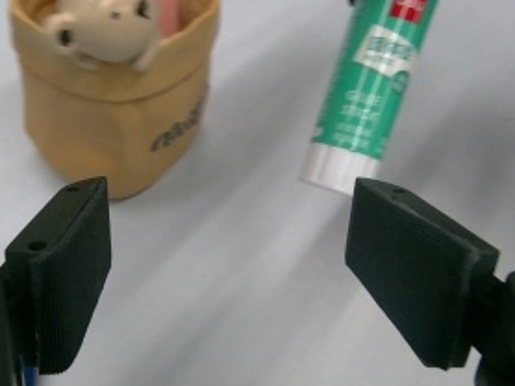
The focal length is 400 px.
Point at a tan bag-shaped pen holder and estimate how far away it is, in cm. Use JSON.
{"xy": [113, 117], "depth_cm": 14.2}
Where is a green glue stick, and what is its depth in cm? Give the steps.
Location: (393, 2)
Endpoints: (337, 66), (405, 91)
Apparent span = √((405 − 337)² + (91 − 66)²) = 72 px
Actual span ≈ 2.4 cm
Depth = focal length × actual span ÷ apparent span = 400 × 2.4 ÷ 72 = 13.3 cm
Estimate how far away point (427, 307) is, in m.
0.080
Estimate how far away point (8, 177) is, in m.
0.186
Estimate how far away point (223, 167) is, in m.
0.204
